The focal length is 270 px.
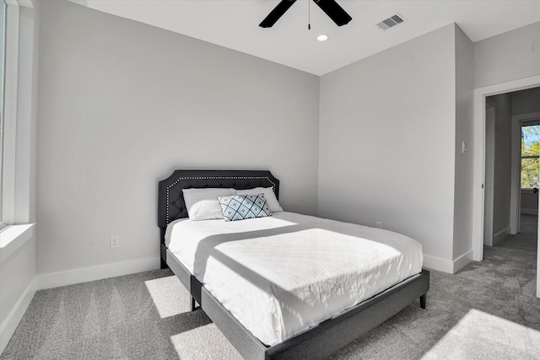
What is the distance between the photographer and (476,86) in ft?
11.2

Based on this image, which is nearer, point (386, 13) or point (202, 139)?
point (386, 13)

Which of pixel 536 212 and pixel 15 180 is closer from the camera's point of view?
pixel 15 180

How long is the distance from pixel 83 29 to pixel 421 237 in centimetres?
432

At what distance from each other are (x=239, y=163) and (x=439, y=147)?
8.01 feet

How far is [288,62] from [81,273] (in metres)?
3.68

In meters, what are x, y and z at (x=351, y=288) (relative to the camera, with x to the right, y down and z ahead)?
(0.47, 0.63, 1.59)

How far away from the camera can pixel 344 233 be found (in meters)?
2.37

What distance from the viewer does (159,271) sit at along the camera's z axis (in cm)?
303

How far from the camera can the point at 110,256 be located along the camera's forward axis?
2.86 meters

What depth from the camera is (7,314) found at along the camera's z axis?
1786 mm

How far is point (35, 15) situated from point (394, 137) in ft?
12.9

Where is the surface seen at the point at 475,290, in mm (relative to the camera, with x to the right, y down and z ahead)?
(1948, 1048, 2592)

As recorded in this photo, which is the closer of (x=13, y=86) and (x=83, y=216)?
(x=13, y=86)

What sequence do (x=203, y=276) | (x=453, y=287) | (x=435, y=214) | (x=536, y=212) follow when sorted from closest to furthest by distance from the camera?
(x=203, y=276), (x=453, y=287), (x=435, y=214), (x=536, y=212)

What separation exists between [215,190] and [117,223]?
3.54 ft

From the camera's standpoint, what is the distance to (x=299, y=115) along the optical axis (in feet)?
14.3

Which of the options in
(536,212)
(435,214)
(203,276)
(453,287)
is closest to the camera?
(203,276)

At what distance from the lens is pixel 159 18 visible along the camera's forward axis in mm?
2910

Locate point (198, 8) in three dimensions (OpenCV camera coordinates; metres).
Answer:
(-0.71, -1.70, 2.72)

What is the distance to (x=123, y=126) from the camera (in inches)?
114

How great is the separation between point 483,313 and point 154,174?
3.31 meters

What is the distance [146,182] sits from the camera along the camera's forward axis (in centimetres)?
302
